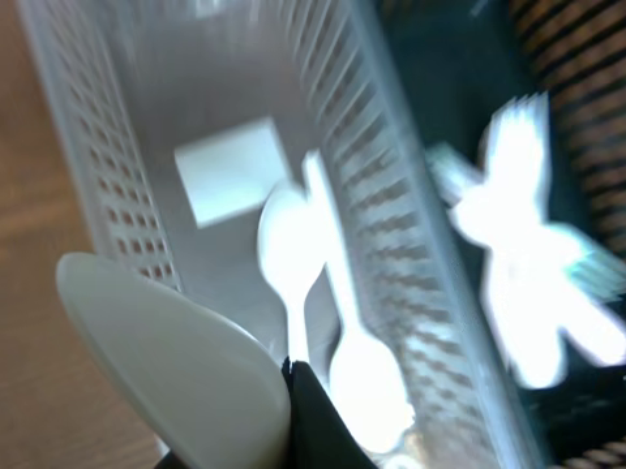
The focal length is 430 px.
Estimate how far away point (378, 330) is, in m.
0.25
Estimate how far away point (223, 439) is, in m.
0.06
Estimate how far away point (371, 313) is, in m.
0.25
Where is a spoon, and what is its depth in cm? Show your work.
Location: (291, 252)
Edges: (265, 278), (323, 265)
Size in the image = √((323 - 265)² + (278 - 265)²) = 59 px
Physical size ≈ 3.5 cm
Distance = focal length · physical size / size in the image = 430 · 3.5 / 59 = 25.5 cm
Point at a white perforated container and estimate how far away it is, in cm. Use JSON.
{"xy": [175, 63], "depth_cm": 25.1}
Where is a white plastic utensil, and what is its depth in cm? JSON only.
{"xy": [369, 397], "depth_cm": 24.5}
